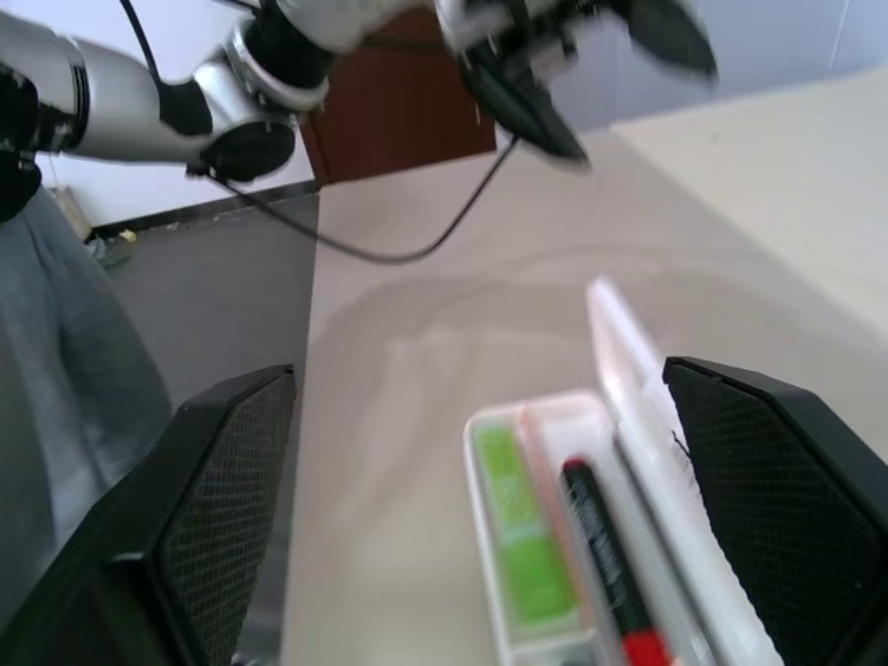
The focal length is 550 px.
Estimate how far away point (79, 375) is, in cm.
88.4
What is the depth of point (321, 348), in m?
0.428
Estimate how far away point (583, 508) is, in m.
0.275
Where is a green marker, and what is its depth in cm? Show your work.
Location: (534, 579)
Edges: (492, 532), (542, 515)
Size in the image = √((542 − 492)² + (532 − 515)²) = 53 px
True size ≈ 2.7 cm
Distance from the camera = focal length × true size / size in the image = 550 × 2.7 / 53 = 28.0 cm
